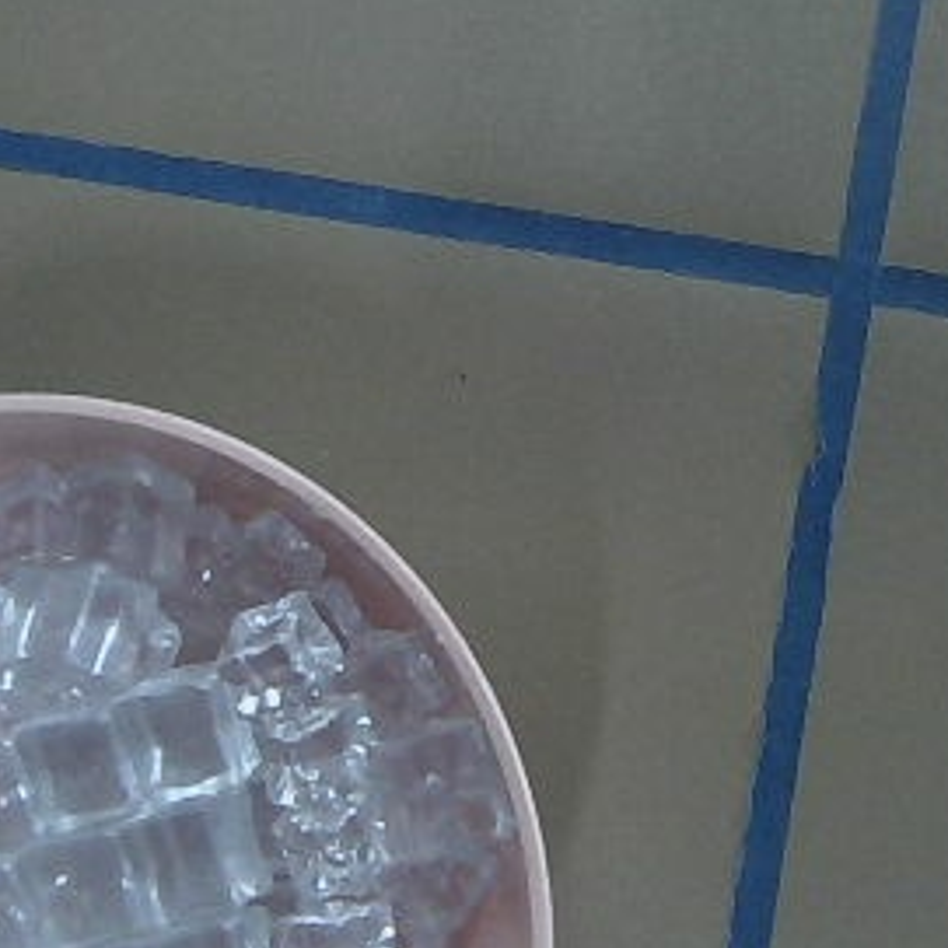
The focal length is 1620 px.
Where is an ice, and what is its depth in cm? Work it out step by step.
Pixel: (183, 739)
Opposite edges: (161, 676), (204, 791)
Span in the image = sqrt((204 - 161)^2 + (791 - 676)^2) = 123 px
True span: about 2.5 cm
Distance = focal length * true span / span in the image = 1620 * 2.5 / 123 = 32.9 cm
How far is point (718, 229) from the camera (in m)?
0.395
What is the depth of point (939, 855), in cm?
37.7
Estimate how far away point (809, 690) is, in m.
0.383
